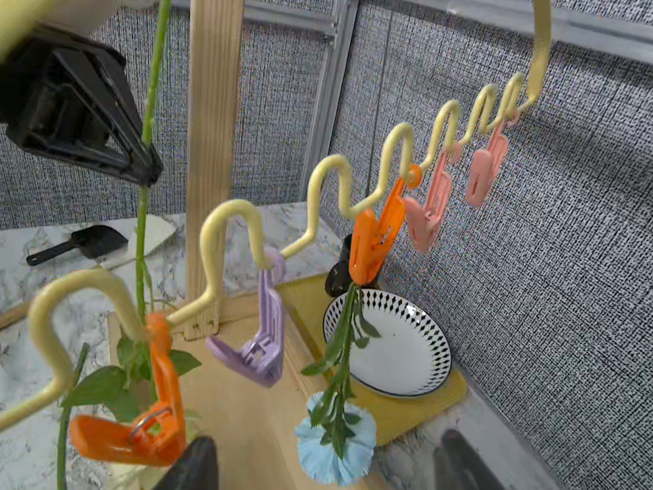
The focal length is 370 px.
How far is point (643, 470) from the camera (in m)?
0.408
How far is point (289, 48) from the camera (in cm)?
80.8
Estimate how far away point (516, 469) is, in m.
0.501
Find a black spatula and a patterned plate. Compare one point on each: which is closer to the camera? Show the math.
Black spatula: pixel (97, 240), depth ≈ 66.5 cm
Patterned plate: pixel (402, 365), depth ≈ 59.7 cm
Comparison: 59.7 < 66.5
Closer to the camera: patterned plate
